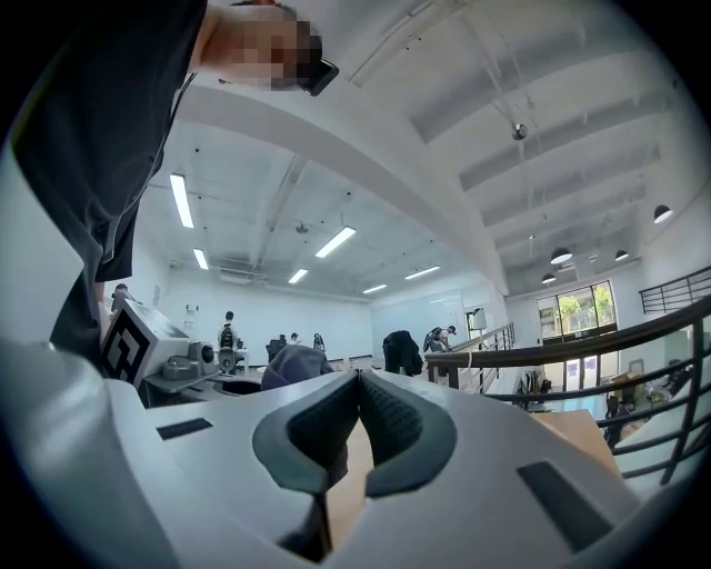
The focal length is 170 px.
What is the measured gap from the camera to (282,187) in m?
2.29

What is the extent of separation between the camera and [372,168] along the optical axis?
934 millimetres

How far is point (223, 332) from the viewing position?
2386 mm

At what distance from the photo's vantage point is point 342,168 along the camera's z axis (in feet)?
3.02

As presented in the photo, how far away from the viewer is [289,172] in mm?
2048

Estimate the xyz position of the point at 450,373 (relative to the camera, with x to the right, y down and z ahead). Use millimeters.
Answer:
(519, 494, 820)

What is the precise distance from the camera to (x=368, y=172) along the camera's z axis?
0.96 m

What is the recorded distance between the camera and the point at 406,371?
2120 millimetres

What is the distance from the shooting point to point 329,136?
0.72 meters

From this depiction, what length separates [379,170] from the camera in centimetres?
95.0
